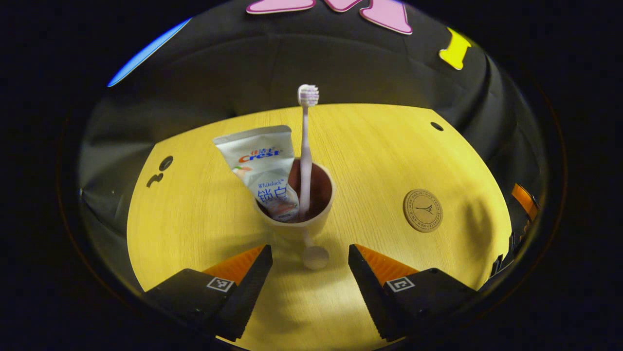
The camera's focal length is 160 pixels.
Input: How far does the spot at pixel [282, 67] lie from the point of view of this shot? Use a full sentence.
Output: From where the picture was taken, the spot at pixel [282, 67] is about 237 millimetres away.
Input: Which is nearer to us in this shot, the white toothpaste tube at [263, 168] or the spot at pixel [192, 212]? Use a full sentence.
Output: Of the white toothpaste tube at [263, 168] and the spot at pixel [192, 212], the lower depth value goes to the white toothpaste tube at [263, 168].
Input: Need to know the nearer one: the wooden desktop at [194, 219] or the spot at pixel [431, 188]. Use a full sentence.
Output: Of the wooden desktop at [194, 219] and the spot at pixel [431, 188], the shallower in depth is the wooden desktop at [194, 219].
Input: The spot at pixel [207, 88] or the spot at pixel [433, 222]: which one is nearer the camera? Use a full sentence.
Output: Checking the spot at pixel [207, 88] against the spot at pixel [433, 222], the one with less depth is the spot at pixel [433, 222].
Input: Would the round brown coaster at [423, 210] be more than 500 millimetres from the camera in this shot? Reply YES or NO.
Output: NO
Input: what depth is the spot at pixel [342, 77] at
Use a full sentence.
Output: The range from the camera to the spot at pixel [342, 77] is 289 millimetres.
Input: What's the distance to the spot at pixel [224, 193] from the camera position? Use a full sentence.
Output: The spot at pixel [224, 193] sits 211 millimetres from the camera.
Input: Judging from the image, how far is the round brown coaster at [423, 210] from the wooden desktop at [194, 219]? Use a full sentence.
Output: The distance from the round brown coaster at [423, 210] to the wooden desktop at [194, 219] is 358 millimetres.
